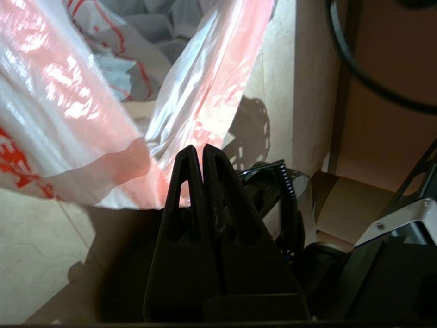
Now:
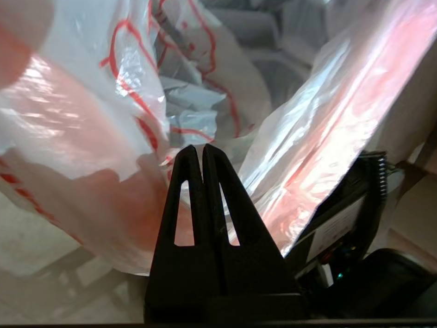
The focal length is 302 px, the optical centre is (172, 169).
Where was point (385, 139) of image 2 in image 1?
[298, 153]
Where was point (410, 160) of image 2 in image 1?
[323, 169]
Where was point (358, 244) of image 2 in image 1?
[291, 248]
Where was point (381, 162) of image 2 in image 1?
[282, 169]
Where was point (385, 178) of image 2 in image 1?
[290, 182]
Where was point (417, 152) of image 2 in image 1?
[327, 162]
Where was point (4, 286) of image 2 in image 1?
out of view
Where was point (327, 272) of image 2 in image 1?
hidden
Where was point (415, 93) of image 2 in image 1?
[308, 113]
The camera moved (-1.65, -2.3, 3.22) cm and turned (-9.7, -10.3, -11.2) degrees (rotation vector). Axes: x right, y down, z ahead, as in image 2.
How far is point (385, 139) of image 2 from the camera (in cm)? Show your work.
Same point in image 1: (298, 153)
Lens distortion: small
Corrected for the turn = (298, 153) rotated by (9.7, 10.3, 11.2) degrees = (377, 131)
Shift in x = 377 - 385 = -8 px, too small to triangulate
Estimated depth ≈ 89.6 cm
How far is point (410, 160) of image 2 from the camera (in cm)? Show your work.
Same point in image 1: (323, 169)
Lens distortion: small
Corrected for the turn = (323, 169) rotated by (9.7, 10.3, 11.2) degrees = (401, 154)
Shift in x = 401 - 410 = -9 px, too small to triangulate
Estimated depth ≈ 110.7 cm
